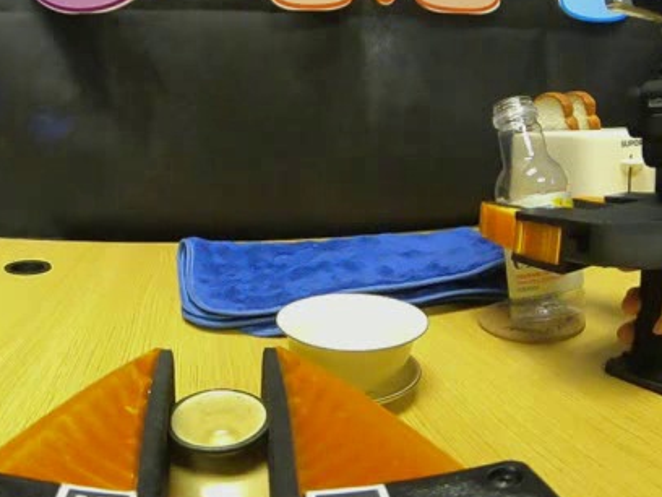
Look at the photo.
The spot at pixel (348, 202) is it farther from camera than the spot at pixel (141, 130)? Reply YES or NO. YES
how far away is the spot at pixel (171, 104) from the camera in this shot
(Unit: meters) 0.596 m
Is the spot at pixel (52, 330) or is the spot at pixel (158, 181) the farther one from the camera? the spot at pixel (158, 181)
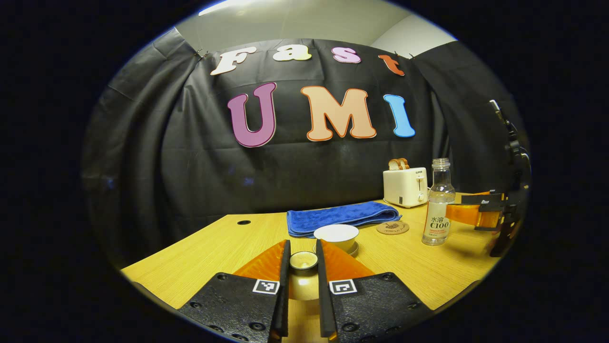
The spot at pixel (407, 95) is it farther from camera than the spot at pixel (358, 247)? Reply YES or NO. YES
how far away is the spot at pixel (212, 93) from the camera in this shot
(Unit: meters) 0.615 m
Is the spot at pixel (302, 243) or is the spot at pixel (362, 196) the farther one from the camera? the spot at pixel (362, 196)
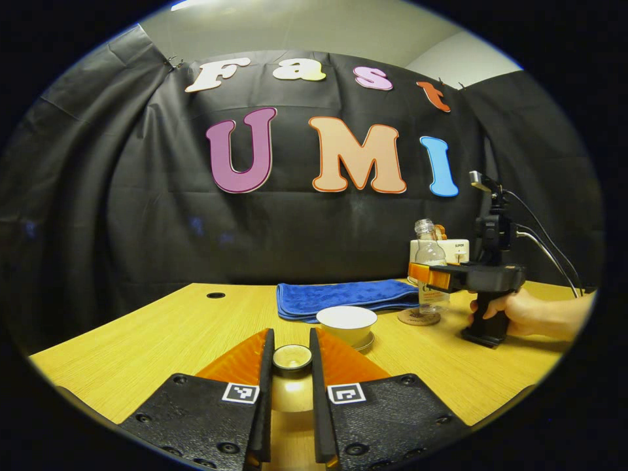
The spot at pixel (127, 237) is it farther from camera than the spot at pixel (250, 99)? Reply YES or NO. NO
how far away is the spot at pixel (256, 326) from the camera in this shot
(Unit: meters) 0.333 m
